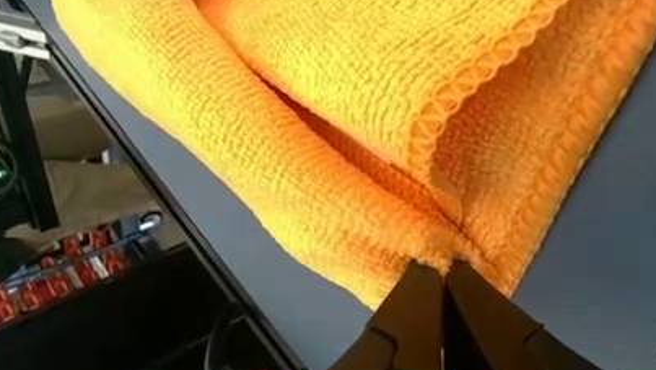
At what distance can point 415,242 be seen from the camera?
12.0 centimetres

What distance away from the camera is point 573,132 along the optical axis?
0.098 meters

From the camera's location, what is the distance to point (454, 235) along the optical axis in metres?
0.120

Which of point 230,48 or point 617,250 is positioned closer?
point 617,250

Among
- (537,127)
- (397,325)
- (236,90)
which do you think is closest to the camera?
(397,325)

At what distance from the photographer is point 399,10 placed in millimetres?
118

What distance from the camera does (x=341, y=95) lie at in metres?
0.125

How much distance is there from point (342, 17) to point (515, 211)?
0.061 metres

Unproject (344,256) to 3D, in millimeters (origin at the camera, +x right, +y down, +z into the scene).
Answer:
(4, 18, 132)

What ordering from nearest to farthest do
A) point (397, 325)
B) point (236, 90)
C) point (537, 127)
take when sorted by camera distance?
point (397, 325) → point (537, 127) → point (236, 90)

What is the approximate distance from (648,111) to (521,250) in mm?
40

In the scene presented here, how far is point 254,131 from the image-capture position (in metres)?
0.143

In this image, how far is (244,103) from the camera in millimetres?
147

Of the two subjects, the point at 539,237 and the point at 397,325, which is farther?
the point at 539,237

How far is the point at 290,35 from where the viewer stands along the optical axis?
0.141 m

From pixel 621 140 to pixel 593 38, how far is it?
20 millimetres

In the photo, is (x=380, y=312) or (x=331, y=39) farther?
(x=331, y=39)

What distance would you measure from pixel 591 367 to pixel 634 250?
0.156ft

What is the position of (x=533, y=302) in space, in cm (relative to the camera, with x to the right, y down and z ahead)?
(4.9, 2.8, 12.2)

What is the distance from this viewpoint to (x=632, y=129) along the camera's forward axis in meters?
0.092

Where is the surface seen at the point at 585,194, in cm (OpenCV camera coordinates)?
(5.2, 0.2, 10.3)

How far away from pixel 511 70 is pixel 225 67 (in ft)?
0.270

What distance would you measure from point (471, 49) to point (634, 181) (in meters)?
0.040
